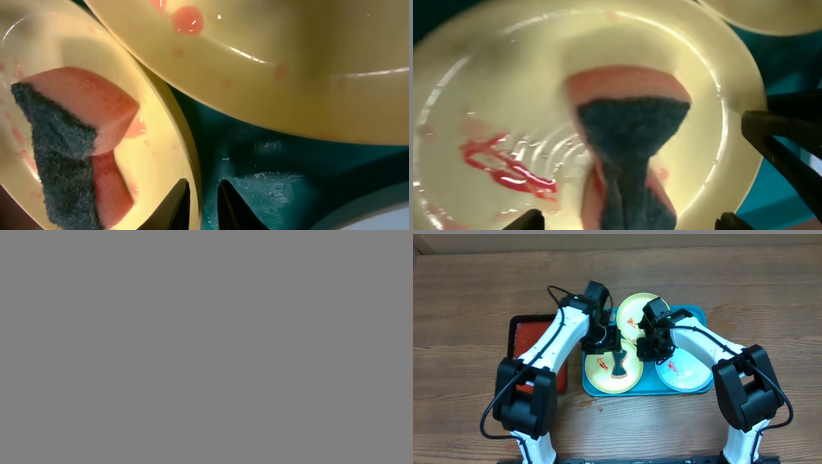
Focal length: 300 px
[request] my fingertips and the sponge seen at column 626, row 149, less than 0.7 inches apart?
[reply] No
